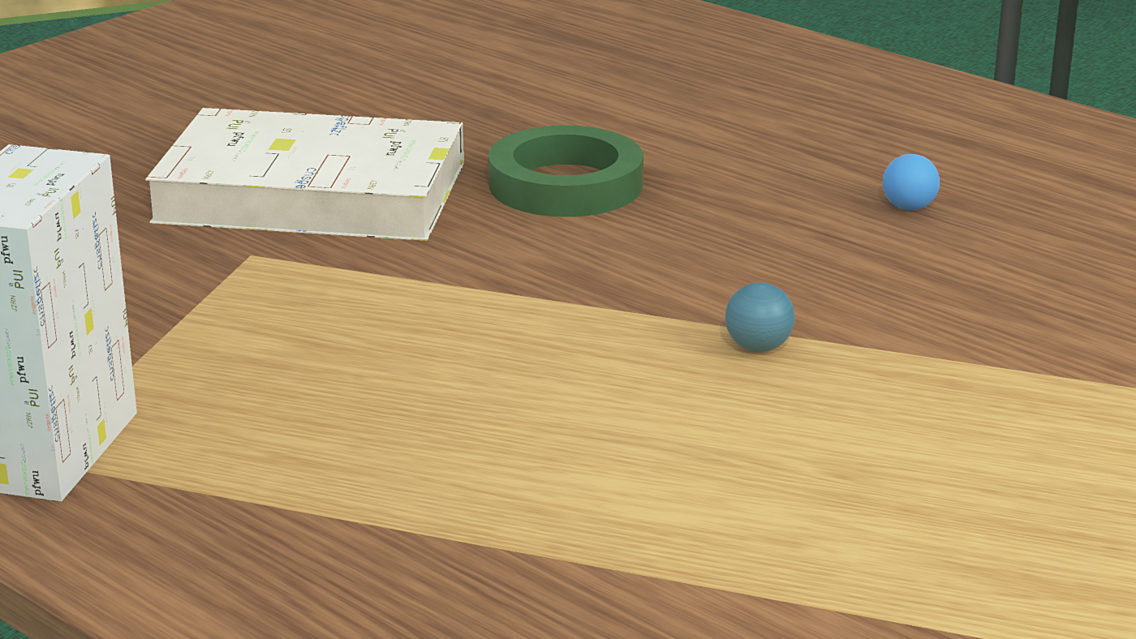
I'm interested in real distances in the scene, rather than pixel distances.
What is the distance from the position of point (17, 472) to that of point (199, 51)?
70.4cm

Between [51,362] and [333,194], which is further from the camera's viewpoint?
[333,194]

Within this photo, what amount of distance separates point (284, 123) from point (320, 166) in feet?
0.285

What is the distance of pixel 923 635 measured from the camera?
3.425 feet

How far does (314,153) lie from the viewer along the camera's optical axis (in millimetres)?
1499

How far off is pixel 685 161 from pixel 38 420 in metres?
0.603

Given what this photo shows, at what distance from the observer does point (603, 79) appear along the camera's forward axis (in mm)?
1725

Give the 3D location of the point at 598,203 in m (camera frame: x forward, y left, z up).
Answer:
(1.485, -0.021, 0.081)

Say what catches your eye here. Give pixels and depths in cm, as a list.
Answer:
- box [59, 320]: 112.3 cm
- ball [759, 317]: 128.0 cm

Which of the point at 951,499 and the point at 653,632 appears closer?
the point at 653,632

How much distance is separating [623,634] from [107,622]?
10.11 inches

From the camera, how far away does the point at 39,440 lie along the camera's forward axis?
113.5cm

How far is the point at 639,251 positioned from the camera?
143.4 centimetres

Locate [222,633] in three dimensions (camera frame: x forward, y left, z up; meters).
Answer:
(1.044, 0.170, -0.155)

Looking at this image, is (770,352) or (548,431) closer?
(548,431)

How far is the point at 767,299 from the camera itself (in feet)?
4.208

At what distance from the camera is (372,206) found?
144.5cm

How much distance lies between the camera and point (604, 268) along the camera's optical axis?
141.1 centimetres
